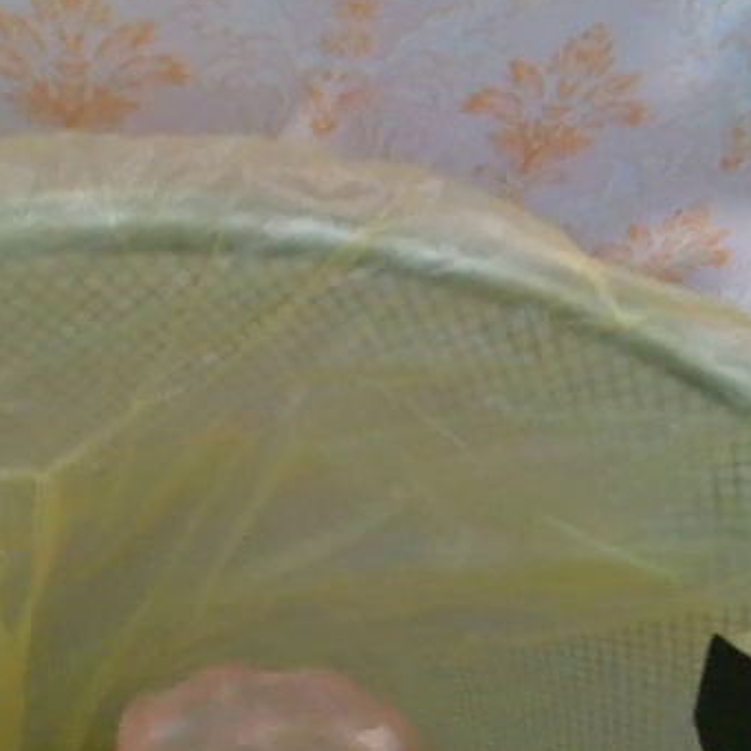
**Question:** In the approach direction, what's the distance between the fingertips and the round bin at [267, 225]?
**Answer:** Roughly 55 mm.

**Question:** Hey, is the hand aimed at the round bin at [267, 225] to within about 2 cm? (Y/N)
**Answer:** N

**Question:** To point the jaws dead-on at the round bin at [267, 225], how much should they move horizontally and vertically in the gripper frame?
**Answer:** Left 7 mm / up 34 mm.

